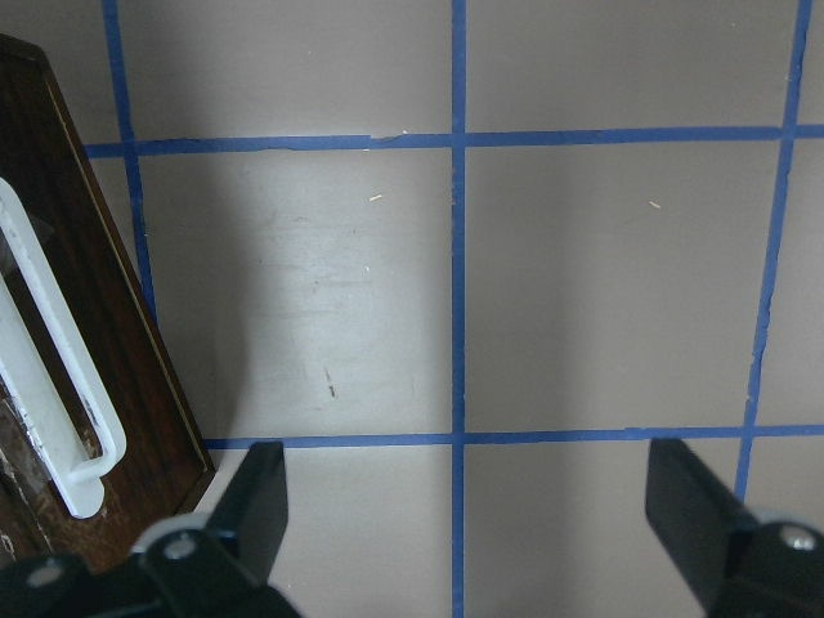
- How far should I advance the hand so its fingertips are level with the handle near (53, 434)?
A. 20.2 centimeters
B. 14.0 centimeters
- B
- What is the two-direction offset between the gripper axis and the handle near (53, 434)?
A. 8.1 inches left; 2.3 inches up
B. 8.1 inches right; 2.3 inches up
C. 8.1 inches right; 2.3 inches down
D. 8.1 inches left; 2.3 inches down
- D
